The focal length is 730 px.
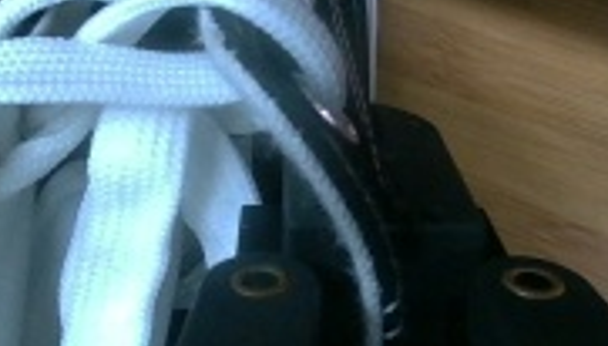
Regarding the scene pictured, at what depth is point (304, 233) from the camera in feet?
0.268

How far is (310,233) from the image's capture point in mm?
82

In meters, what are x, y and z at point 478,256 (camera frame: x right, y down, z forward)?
(0.019, 0.009, 0.081)

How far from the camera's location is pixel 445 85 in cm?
17.8

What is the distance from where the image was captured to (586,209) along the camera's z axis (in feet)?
0.533

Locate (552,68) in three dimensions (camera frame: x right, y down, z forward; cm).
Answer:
(6.0, -2.6, 17.9)

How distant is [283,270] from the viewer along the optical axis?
76 millimetres

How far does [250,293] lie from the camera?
73 mm

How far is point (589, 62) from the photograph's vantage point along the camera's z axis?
179mm

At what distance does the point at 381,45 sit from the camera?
184 millimetres

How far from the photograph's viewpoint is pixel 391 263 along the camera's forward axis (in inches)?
3.17
